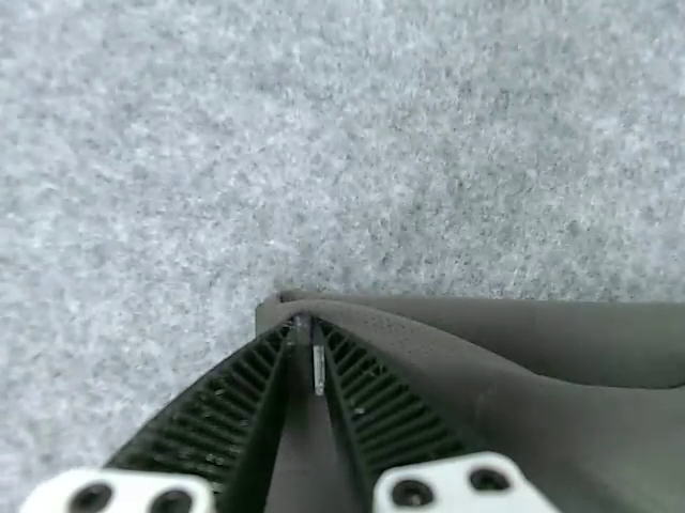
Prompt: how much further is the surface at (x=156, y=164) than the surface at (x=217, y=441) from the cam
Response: It's 2.8 cm deeper.

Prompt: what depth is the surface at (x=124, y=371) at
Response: Close to 11.8 cm.

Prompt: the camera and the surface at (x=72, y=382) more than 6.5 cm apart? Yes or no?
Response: Yes.

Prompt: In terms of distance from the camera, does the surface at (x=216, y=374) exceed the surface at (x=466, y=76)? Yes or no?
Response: No.

